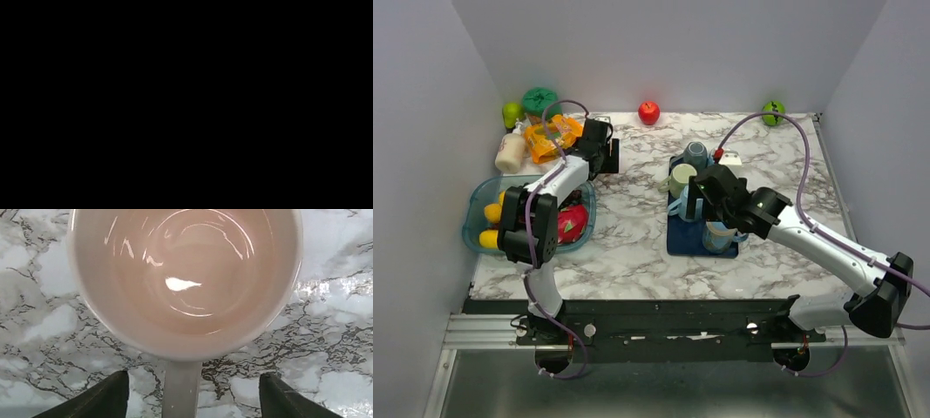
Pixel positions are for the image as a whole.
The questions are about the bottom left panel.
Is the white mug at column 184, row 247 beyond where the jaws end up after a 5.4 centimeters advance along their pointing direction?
Yes
